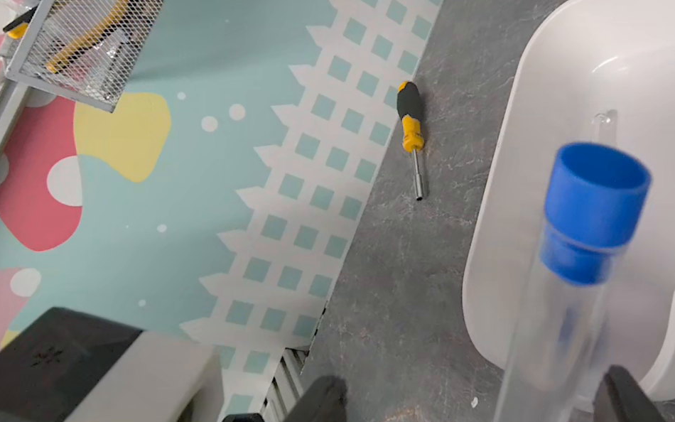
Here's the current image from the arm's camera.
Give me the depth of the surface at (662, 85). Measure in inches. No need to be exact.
I'd say 11 in.
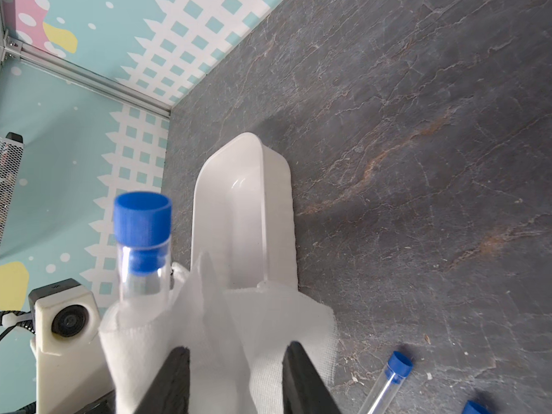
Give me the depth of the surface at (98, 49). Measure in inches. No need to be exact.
I'd say 24 in.
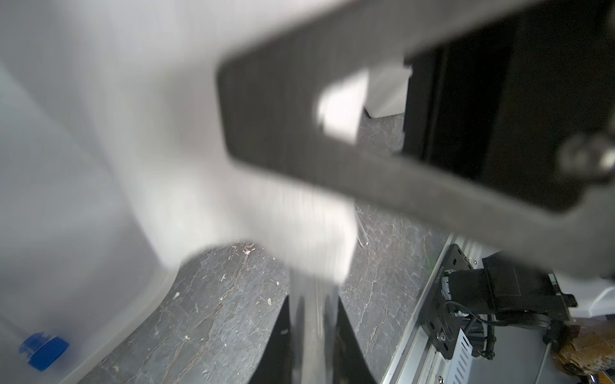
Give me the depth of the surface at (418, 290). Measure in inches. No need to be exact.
I'd say 14 in.
